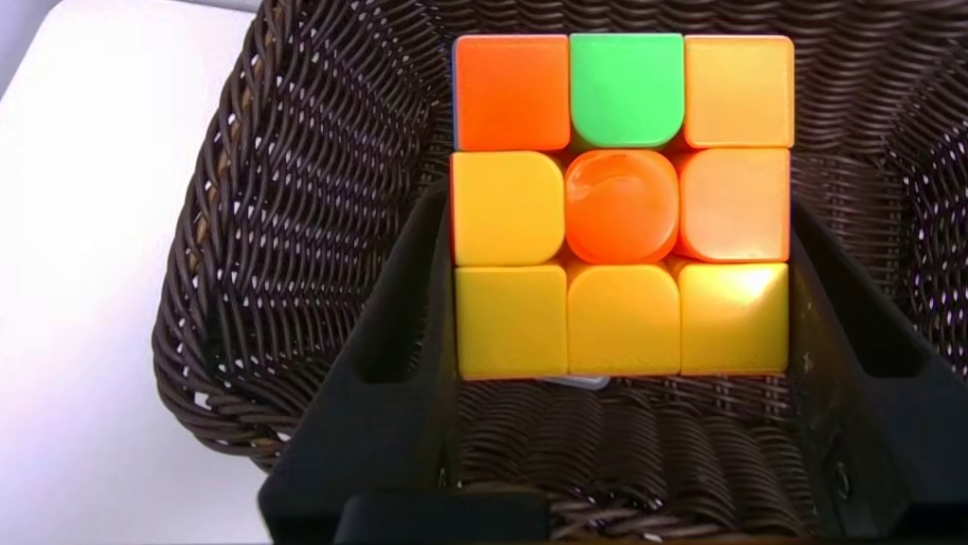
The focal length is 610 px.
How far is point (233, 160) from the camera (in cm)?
20.7
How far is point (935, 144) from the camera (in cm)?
26.2
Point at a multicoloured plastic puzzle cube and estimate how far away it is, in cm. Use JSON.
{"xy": [622, 208], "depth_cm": 11.0}
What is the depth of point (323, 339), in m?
0.243
